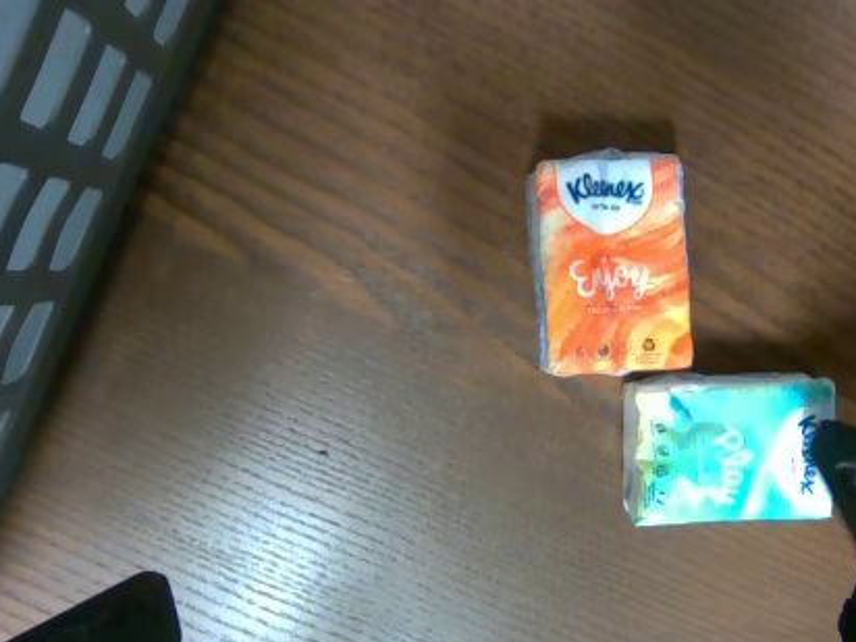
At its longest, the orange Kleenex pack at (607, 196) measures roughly 7.6 centimetres.
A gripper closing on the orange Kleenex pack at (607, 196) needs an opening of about 5.4 centimetres.
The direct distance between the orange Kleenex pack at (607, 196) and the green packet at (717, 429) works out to 8.9 centimetres.
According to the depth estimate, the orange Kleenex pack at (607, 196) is 22.9 centimetres from the camera.
